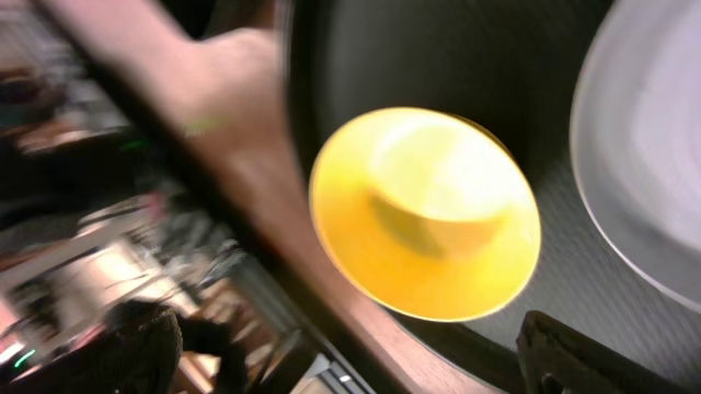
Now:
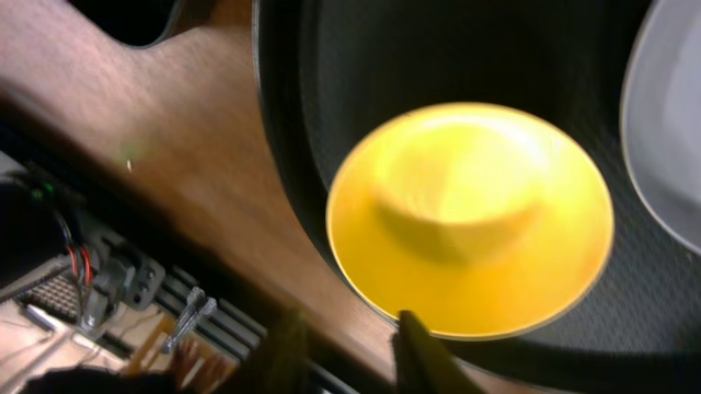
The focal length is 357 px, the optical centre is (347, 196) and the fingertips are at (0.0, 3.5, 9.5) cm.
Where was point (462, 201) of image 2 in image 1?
[441, 200]
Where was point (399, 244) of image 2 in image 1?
[386, 230]
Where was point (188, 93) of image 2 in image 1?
[238, 79]
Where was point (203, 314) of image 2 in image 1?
[233, 262]
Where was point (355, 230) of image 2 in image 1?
[345, 208]
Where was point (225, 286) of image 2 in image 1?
[252, 243]
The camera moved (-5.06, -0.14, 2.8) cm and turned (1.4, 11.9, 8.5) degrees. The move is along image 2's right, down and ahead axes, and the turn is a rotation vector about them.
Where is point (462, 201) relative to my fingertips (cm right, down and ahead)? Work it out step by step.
Match in image 1: (441, 200)
Lens distortion: small
Corrected for the turn = (441, 200) rotated by (-1.4, -11.9, -8.5) degrees = (365, 200)
Disparity in x = 365 - 462 = -97 px
Pixels from centre = 365 - 347 = 18 px
Depth = (focal length · move right - pixels from centre · move ahead) / disparity = (357 · (-5.06) - 18 · 2.8) / (-97) = (-1806.42 - 50.4) / (-97) = -1856.82 / (-97) = 19.1 cm
Right of the camera = (x - centre x) · depth / focal length = (462 - 347) · 19.1 / 357 = 6.2 cm
Down from the camera = (y - centre y) · depth / focal length = (201 - 196) · 19.1 / 357 = 0.3 cm
Offset = (right, down, depth) - fingertips = (6.2, 0.3, 19.1) - (0.0, 3.5, 9.5) = (6.2, -3.2, 9.6) cm
If I closed now, would that point be between the fingertips? no
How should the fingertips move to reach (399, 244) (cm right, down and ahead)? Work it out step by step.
Match in image 1: (386, 230)
Lens distortion: small
Corrected for the turn = (386, 230) rotated by (-1.4, -11.9, -8.5) degrees = (317, 238)
Disparity in x = 317 - 399 = -82 px
Pixels from centre = 317 - 347 = -30 px
Depth = (focal length · move right - pixels from centre · move ahead) / disparity = (357 · (-5.06) - (-30) · 2.8) / (-82) = (-1806.42 - (-84)) / (-82) = -1722.42 / (-82) = 21.0 cm
Right of the camera = (x - centre x) · depth / focal length = (399 - 347) · 21.0 / 357 = 3.1 cm
Down from the camera = (y - centre y) · depth / focal length = (244 - 196) · 21.0 / 357 = 2.8 cm
Offset = (right, down, depth) - fingertips = (3.1, 2.8, 21.0) - (0.0, 3.5, 9.5) = (3.1, -0.7, 11.5) cm
If I closed now, would that point be between the fingertips? no
